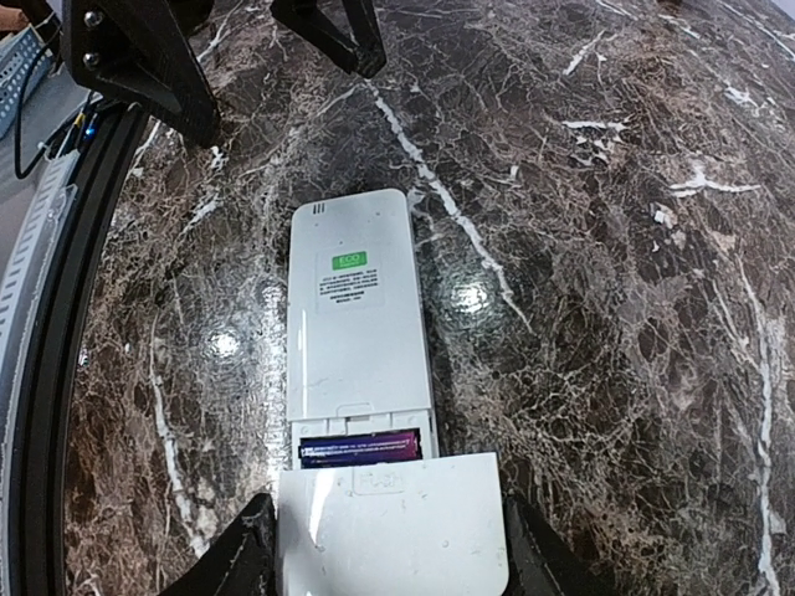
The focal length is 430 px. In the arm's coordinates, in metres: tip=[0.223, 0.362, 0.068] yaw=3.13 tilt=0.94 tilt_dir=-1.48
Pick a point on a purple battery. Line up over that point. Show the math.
Purple battery: pixel (395, 446)
Going straight down, the gripper lands at: (387, 515)
Offset right in the picture: about -0.003 m
Offset up in the picture: about 0.023 m
Picture right, in the arm's axes = (cos(yaw), sin(yaw)) = (cos(3.13), sin(3.13)) = (-1.000, 0.012)
Picture up, in the arm's axes = (-sin(yaw), cos(yaw)) = (-0.012, -1.000)
Move = offset right * picture right + offset up * picture up = -0.003 * (-1.000, 0.012) + 0.023 * (-0.012, -1.000) = (0.003, -0.023) m
Target = tip + move = (0.223, 0.362) + (0.003, -0.023) = (0.226, 0.339) m
Distance to move = sqrt(0.003^2 + (-0.023)^2) = 0.023 m
Lined up already (within 0.02 m)? 0.023 >= 0.02, so no
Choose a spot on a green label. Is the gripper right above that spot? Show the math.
Green label: pixel (354, 260)
Going straight down, the gripper lands at: (387, 515)
Offset right in the picture: about -0.019 m
Offset up in the picture: about 0.099 m
Picture right, in the arm's axes = (cos(yaw), sin(yaw)) = (cos(3.13), sin(3.13)) = (-1.000, 0.012)
Picture up, in the arm's axes = (-sin(yaw), cos(yaw)) = (-0.012, -1.000)
Move = offset right * picture right + offset up * picture up = -0.019 * (-1.000, 0.012) + 0.099 * (-0.012, -1.000) = (0.018, -0.099) m
Target = tip + move = (0.223, 0.362) + (0.018, -0.099) = (0.241, 0.263) m
Distance to move = sqrt(0.018^2 + (-0.099)^2) = 0.101 m
Lined up (within 0.02 m)? 0.101 >= 0.02, so no
